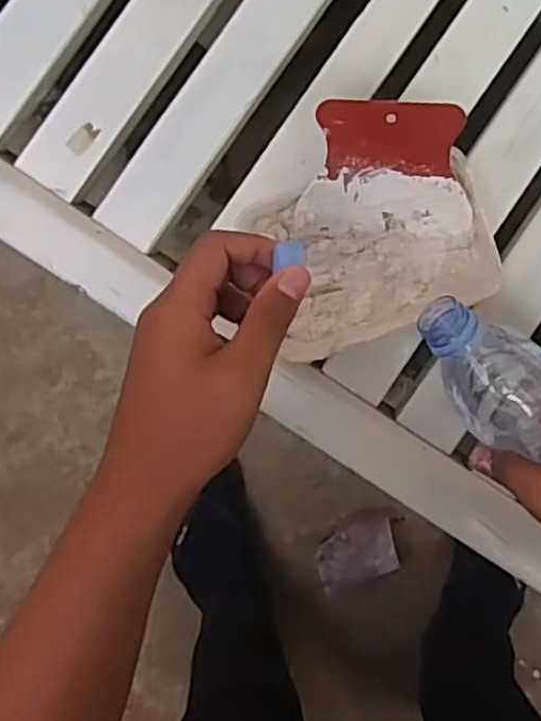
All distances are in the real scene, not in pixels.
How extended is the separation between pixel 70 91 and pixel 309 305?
0.764 feet

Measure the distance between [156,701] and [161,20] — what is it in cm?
89.8

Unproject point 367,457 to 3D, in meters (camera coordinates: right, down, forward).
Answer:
(0.074, 0.067, 0.512)

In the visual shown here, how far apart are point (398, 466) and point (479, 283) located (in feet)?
0.487

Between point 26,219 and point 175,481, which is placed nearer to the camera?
point 175,481

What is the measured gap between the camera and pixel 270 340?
1.066ft

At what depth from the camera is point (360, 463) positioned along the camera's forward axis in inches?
20.16

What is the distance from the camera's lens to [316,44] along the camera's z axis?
1.522ft

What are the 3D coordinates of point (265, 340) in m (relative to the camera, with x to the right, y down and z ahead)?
(-0.001, -0.012, 0.324)

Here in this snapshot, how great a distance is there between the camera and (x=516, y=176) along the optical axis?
47.2 cm

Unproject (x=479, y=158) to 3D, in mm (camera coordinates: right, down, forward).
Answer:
(156, -151, 471)

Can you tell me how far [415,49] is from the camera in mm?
459

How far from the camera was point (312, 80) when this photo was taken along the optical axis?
1.545 feet

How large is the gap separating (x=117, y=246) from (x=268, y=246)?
18.4 cm

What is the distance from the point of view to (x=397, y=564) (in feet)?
3.018

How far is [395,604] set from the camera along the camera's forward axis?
95.9 cm

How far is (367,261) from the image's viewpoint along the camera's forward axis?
482 millimetres

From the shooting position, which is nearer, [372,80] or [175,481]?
[175,481]

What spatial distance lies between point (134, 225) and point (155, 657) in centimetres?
71.9

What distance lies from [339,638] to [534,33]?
797mm
